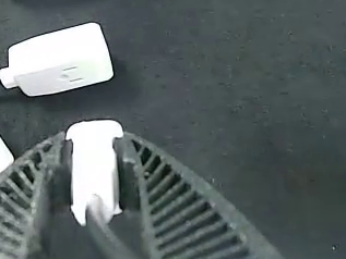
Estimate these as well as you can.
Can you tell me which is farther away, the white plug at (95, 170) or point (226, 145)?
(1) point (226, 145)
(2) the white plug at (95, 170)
1
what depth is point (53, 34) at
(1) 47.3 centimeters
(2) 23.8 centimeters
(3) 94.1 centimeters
2
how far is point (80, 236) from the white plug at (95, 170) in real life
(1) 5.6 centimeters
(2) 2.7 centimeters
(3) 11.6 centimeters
3
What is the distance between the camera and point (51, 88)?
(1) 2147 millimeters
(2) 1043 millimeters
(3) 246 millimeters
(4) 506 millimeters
3
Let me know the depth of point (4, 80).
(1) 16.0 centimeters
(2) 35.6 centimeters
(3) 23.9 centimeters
3
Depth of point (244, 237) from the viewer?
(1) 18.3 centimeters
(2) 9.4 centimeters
2
